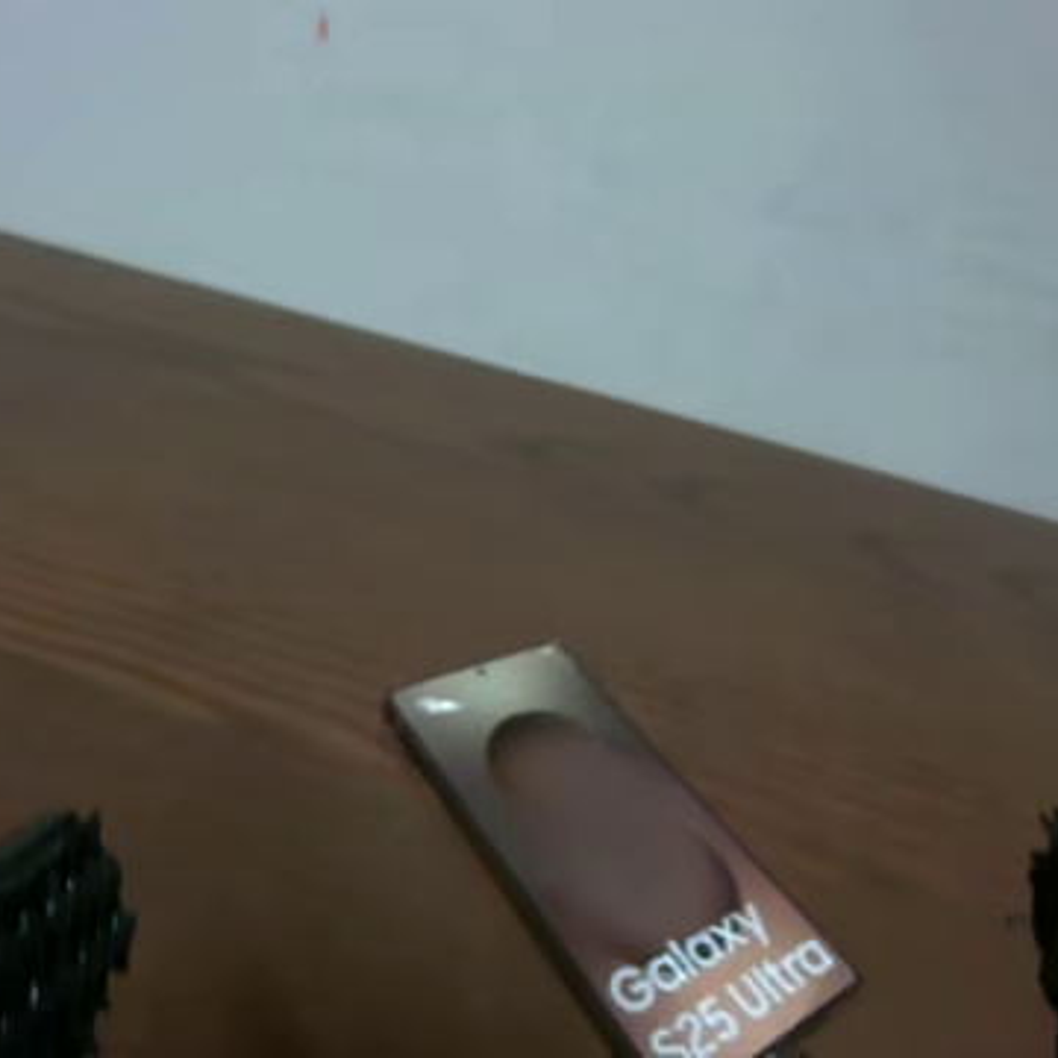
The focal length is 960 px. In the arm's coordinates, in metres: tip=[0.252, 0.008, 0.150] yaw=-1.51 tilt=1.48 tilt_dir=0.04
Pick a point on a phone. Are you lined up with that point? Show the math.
Phone: pixel (697, 959)
Going straight down, the gripper lands: below the image
Gap right in the image ≈ 0.079 m
Gap up in the image ≈ 0.104 m
Image right, in the arm's axes = (cos(yaw), sin(yaw)) = (cos(-1.51), sin(-1.51)) = (0.061, -0.998)
Image up, in the arm's axes = (-sin(yaw), cos(yaw)) = (0.998, 0.061)
Move = gap right · image right + gap up · image up = 0.079 · (0.061, -0.998) + 0.104 · (0.998, 0.061) = (0.109, -0.072) m
Goal = tip + move = (0.252, 0.008) + (0.109, -0.072) = (0.361, -0.064) m
Distance to move = √(0.109² + (-0.072)²) = 0.131 m
Lined up (within 0.02 m)? 0.131 ≥ 0.02, so no
